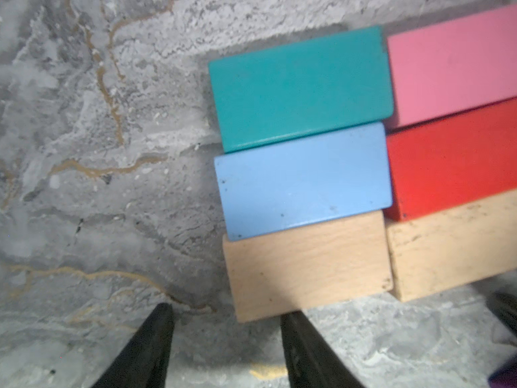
How far does the plain wooden rectangular block at (318, 264) sit to either side of the jaws (cm)? right: 3.2
On which side, left or right, of the fingers is the blue block at (320, 178)? right
Determine whether the gripper is lined up with the teal block at (296, 90) to a tolerance of 4cm. Answer yes or no. no
How far do the fingertips need to slide left or right to match up with the pink rectangular block at (474, 61) (cm)? right: 8.3
Along the approach axis only, how far from the fingertips to the teal block at (296, 90) (cm)? Digits only. 1.8
From the camera's perspective on the wrist, up or down to point at the blue block at (320, 178)? up
Gripper frame: the plain wooden rectangular block at (318, 264)'s up/down offset from the tool axis (cm)? up: 2.9
